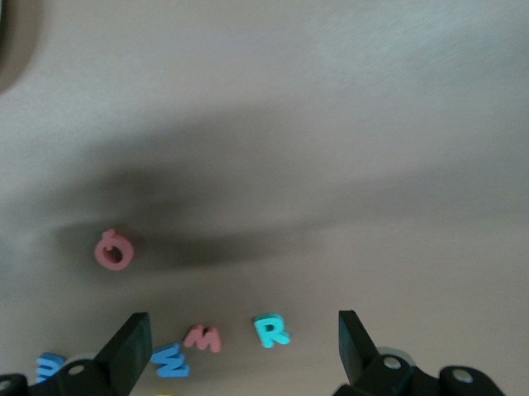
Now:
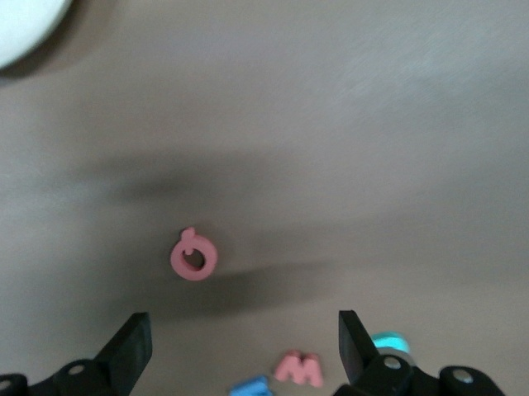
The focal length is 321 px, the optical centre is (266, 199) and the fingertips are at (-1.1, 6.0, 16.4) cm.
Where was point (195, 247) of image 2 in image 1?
[114, 245]
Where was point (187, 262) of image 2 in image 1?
[108, 256]
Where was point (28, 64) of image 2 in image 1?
out of view
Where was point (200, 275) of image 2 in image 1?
[120, 266]
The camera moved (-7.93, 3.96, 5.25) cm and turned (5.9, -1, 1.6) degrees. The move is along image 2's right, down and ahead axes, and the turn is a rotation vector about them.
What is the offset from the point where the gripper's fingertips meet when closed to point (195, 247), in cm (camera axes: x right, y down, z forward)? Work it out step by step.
Match in image 1: (114, 245)
Lens distortion: small
Corrected for the turn = (114, 245) rotated by (-5.9, 1, -1.6) degrees = (120, 283)
Shift in x = 120 - 195 = -75 px
Pixels from centre = 120 - 266 = -146 px
Depth = (focal length * move right - pixels from centre * move ahead) / shift = (321 * (-7.93) - (-146) * 5.25) / (-75) = (-2545.53 - (-766.5)) / (-75) = -1779.03 / (-75) = 23.7 cm
Right of the camera = (x - centre x) * depth / focal length = (195 - 266) * 23.7 / 321 = -5.2 cm
Down from the camera = (y - centre y) * depth / focal length = (247 - 199) * 23.7 / 321 = 3.5 cm
Offset = (right, down, depth) - fingertips = (-5.2, 3.5, 23.7) - (-1.1, 6.0, 16.4) = (-4.1, -2.5, 7.3) cm
Between the fingers? no
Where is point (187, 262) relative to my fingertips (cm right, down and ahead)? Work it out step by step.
Match in image 1: (108, 256)
Lens distortion: small
Corrected for the turn = (108, 256) rotated by (-5.9, 1, -1.6) degrees = (113, 295)
Shift in x = 113 - 187 = -74 px
Pixels from centre = 113 - 266 = -153 px
Depth = (focal length * move right - pixels from centre * move ahead) / shift = (321 * (-7.93) - (-153) * 5.25) / (-74) = (-2545.53 - (-803.25)) / (-74) = -1742.28 / (-74) = 23.5 cm
Right of the camera = (x - centre x) * depth / focal length = (187 - 266) * 23.5 / 321 = -5.8 cm
Down from the camera = (y - centre y) * depth / focal length = (262 - 199) * 23.5 / 321 = 4.6 cm
Offset = (right, down, depth) - fingertips = (-5.8, 4.6, 23.5) - (-1.1, 6.0, 16.4) = (-4.7, -1.4, 7.1) cm
Between the fingers? no
